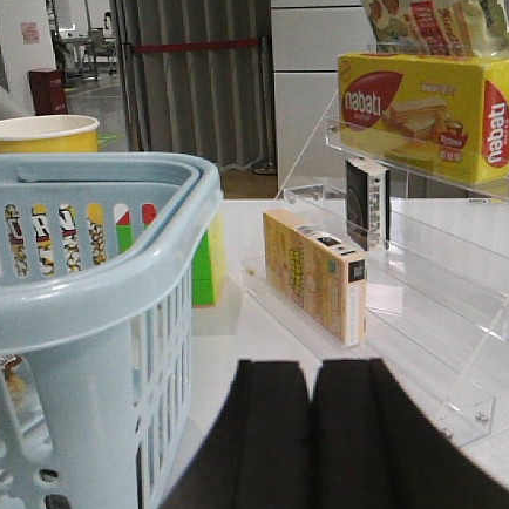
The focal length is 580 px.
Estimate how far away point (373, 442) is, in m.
0.09
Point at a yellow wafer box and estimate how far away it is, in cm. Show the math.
Position in the image: (435, 114)
Edge pixels: (425, 168), (429, 56)
Span in pixels = √((429 − 425)² + (168 − 56)²) = 112 px
Real span ≈ 9.1 cm
Distance = focal length × real span ÷ span in pixels = 580 × 9.1 ÷ 112 = 47.1 cm
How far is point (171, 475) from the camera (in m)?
0.37
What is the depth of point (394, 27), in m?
0.55
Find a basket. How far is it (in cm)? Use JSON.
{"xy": [60, 253], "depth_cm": 41.4}
